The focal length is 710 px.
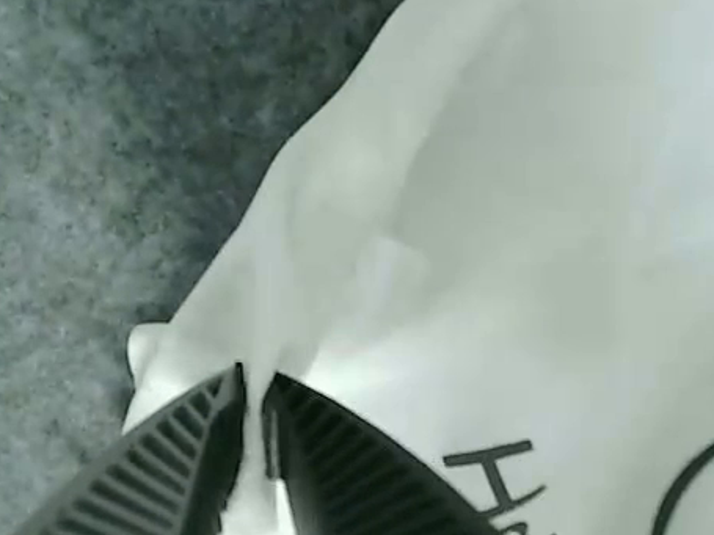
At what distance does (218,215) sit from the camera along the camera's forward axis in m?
0.135

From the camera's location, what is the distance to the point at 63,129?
0.421 ft

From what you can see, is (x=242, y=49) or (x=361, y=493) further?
(x=242, y=49)

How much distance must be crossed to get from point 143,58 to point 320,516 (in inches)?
3.29

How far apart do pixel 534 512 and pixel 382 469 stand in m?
0.064

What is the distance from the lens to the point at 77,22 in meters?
0.121

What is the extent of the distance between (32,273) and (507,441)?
0.332 feet

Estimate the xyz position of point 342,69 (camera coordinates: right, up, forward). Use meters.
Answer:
(-0.003, 0.036, 0.127)

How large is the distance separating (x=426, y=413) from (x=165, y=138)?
73 millimetres

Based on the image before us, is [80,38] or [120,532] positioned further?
[80,38]

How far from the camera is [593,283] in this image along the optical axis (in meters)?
0.140

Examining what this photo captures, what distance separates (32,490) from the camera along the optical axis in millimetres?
157

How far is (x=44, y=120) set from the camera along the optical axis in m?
0.127

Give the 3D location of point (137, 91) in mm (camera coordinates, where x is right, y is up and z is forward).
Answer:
(-40, 32, 126)

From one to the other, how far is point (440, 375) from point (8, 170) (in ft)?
0.302

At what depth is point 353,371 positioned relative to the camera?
0.138 m

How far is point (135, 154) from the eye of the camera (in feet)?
0.429

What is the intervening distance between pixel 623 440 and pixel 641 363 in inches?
0.65

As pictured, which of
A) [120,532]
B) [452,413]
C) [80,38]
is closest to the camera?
[120,532]

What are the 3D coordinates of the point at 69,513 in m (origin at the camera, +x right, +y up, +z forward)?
(-0.036, -0.031, 0.087)

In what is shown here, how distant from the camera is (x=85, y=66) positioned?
124 millimetres

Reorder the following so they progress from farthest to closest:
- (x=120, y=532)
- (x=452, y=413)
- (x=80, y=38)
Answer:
(x=452, y=413), (x=80, y=38), (x=120, y=532)
